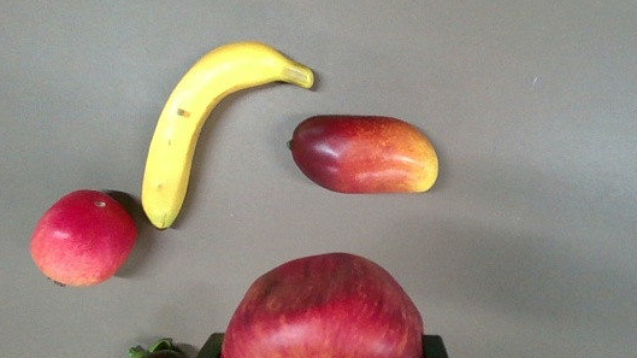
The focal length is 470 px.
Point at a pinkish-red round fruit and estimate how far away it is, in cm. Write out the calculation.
Location: (83, 238)
Edge pixels: (50, 207), (115, 271)
Apparent span = sqrt((115 - 50)^2 + (271 - 207)^2) = 91 px
True span: about 7.2 cm
Distance from the camera = focal length * true span / apparent span = 470 * 7.2 / 91 = 37.2 cm
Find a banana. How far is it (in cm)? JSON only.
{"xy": [234, 68], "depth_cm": 38.2}
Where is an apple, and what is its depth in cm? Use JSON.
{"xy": [322, 346], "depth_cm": 13.4}
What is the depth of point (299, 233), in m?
0.428
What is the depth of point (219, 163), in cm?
42.3
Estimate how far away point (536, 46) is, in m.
0.402
